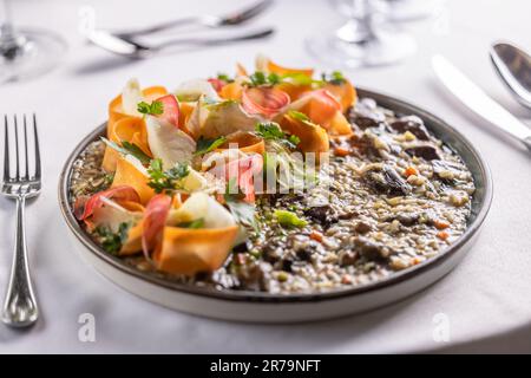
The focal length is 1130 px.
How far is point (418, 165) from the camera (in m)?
0.738
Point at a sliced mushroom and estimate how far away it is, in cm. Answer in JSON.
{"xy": [387, 181], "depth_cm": 71.2}
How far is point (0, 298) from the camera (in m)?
0.658
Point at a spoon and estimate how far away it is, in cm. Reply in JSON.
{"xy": [150, 50], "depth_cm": 95.5}
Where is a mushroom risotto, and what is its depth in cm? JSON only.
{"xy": [269, 184], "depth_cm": 69.7}
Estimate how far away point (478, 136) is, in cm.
82.4
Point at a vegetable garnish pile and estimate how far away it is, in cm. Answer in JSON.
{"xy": [211, 161], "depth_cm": 69.3}
